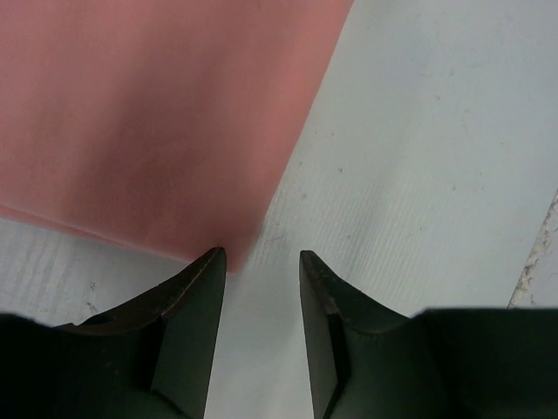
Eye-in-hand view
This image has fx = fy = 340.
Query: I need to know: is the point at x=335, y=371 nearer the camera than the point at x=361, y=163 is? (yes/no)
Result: Yes.
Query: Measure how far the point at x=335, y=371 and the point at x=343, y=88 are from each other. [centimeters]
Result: 15.1cm.
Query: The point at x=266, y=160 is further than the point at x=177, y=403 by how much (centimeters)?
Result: 9.0cm.
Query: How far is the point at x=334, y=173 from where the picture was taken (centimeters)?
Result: 18.6cm.
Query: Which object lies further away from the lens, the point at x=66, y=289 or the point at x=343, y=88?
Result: The point at x=343, y=88.
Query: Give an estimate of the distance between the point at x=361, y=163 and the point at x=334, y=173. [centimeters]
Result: 1.8cm.
